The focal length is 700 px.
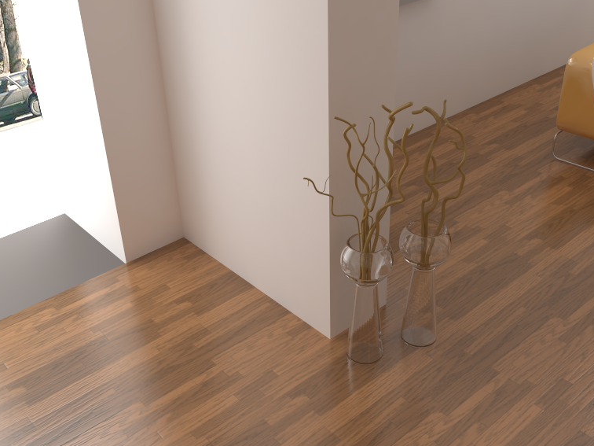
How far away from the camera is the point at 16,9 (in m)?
4.73

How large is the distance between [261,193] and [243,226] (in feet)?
0.90

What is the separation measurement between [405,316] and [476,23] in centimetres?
265

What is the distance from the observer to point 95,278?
11.2ft

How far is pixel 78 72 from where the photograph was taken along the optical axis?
10.1 ft

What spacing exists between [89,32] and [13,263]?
5.23 ft

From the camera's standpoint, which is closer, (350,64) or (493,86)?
(350,64)

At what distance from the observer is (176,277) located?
3392 millimetres

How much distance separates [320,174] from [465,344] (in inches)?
38.4

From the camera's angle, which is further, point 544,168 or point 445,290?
point 544,168

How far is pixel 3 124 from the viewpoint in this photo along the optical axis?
4.97 metres

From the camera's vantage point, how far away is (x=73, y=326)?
3095mm

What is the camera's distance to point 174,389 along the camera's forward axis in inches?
108

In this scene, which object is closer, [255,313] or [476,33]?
[255,313]

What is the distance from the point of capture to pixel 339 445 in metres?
2.50

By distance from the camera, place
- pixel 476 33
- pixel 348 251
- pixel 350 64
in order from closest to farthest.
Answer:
pixel 350 64 < pixel 348 251 < pixel 476 33

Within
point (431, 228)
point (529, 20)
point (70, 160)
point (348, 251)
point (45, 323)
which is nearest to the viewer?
point (348, 251)

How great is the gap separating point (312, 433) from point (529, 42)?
3.86m

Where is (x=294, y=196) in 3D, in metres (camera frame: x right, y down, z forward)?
(-0.01, -0.11, 2.79)

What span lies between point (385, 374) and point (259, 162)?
993mm

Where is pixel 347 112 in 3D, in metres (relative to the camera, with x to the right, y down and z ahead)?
(0.18, -0.40, 2.51)

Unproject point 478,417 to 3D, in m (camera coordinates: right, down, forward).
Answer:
(0.66, 0.71, 2.59)

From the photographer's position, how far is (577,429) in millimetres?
2537
